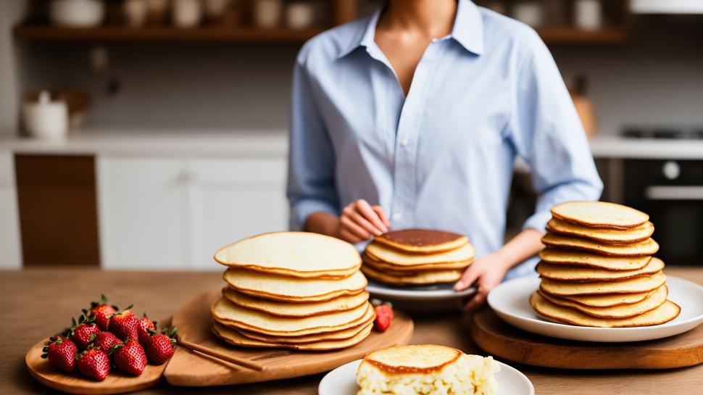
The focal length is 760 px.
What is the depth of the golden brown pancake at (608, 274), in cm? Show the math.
Edge pixels: (538, 273), (663, 268)
Actual size ≈ 19.1 cm
Size in pixels = sqrt((663 - 538)^2 + (273 - 268)^2) = 125 px
Distance = focal length * actual size / size in pixels = 760 * 19.1 / 125 = 116.1 cm
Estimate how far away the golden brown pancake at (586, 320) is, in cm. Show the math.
Edge pixels: (531, 306), (680, 314)
Actual size ≈ 22.6 cm
Size in pixels = sqrt((680 - 531)^2 + (314 - 306)^2) = 149 px
Distance = focal length * actual size / size in pixels = 760 * 22.6 / 149 = 115.3 cm
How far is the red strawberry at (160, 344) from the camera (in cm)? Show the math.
Edge pixels: (157, 330), (157, 365)
Actual size ≈ 5.1 cm
Size in pixels = 365 - 330 = 35 px
Distance = focal length * actual size / size in pixels = 760 * 5.1 / 35 = 110.7 cm
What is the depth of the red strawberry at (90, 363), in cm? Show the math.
Edge pixels: (75, 364), (110, 364)
Actual size ≈ 4.9 cm
Size in pixels = 110 - 75 = 35 px
Distance = focal length * actual size / size in pixels = 760 * 4.9 / 35 = 106.4 cm
